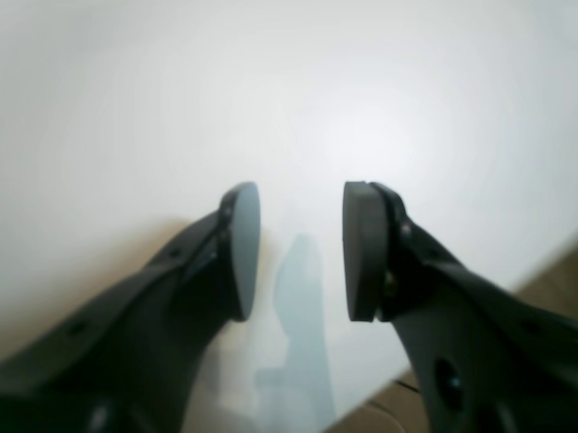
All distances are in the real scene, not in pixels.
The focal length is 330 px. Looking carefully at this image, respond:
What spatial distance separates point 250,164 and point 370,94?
7.6 cm

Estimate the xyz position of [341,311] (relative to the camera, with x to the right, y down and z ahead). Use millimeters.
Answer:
(28, 51, 172)

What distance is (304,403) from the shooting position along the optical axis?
6.64 inches

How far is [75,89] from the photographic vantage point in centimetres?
14.8

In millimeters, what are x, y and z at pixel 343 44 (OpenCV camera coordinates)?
(29, -91, 172)

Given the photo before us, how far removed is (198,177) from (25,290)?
8.6 centimetres

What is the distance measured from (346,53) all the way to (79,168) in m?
0.141

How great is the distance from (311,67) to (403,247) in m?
0.123

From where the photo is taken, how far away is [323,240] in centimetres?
16.8

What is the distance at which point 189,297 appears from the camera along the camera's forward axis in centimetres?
8.1

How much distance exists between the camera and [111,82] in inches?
5.92

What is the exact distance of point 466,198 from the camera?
0.612 feet

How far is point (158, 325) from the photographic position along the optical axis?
2.76 inches

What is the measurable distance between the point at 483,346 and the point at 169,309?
0.211 feet

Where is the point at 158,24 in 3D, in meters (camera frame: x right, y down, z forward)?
(-0.060, -0.089, 0.155)

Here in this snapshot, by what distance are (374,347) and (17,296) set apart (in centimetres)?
16.9

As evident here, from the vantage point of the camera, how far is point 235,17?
16.1 cm

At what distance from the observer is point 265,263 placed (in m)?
0.163
